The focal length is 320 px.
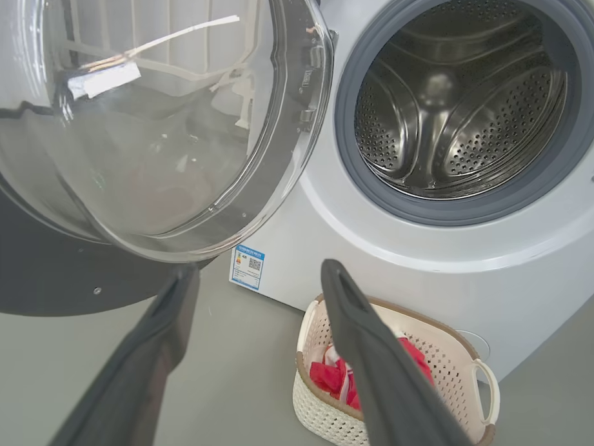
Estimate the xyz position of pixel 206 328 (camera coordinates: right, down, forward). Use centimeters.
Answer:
(-18.8, 22.1, 63.7)

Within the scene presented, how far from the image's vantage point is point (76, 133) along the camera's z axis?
8.69 inches

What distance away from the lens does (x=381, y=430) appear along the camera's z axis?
0.199 ft

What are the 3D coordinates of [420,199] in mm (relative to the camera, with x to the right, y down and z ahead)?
(207, -38, 547)

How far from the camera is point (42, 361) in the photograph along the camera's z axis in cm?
49.3

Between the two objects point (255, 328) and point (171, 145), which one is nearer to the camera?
point (171, 145)

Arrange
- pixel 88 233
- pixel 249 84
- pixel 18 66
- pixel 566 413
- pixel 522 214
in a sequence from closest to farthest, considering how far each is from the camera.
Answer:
pixel 18 66, pixel 88 233, pixel 249 84, pixel 522 214, pixel 566 413

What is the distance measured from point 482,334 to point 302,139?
0.500m

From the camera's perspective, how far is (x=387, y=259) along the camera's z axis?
1.903 feet

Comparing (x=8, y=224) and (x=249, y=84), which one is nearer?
(x=8, y=224)

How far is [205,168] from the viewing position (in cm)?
34.4

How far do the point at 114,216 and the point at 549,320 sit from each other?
665 millimetres

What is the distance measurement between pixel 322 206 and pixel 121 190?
0.370m

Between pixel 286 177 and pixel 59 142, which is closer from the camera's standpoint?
pixel 59 142

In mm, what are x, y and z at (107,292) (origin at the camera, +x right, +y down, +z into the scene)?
(-194, 71, 305)

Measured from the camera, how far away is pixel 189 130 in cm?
30.5

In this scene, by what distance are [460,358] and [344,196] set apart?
0.353m

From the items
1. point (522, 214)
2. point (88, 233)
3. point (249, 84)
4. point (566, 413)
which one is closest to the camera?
point (88, 233)

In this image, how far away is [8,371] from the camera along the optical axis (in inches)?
18.18

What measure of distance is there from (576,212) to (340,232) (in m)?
0.341

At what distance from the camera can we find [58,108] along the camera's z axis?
20.5cm

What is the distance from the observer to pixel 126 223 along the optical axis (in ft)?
0.910

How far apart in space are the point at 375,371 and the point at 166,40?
11.08 inches
